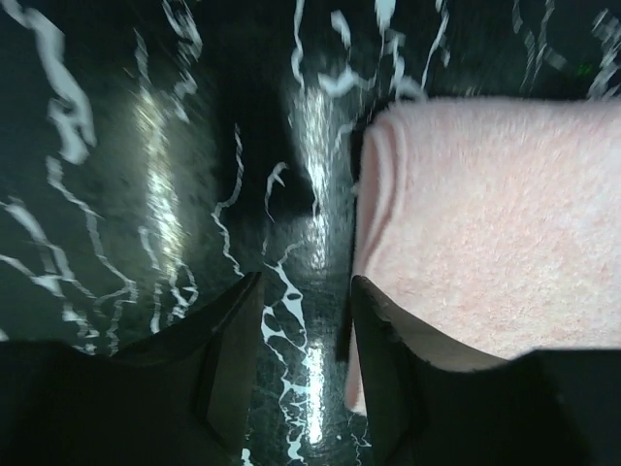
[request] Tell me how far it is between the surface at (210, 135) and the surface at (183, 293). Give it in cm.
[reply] It's about 7.9 centimeters.
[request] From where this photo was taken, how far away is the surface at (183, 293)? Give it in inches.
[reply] Looks like 7.4 inches.
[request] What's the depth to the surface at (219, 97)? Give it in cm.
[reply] The camera is 15.4 centimeters from the surface at (219, 97).
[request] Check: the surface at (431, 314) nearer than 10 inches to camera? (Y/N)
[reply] Y
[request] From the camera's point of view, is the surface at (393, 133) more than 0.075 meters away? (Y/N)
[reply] Y
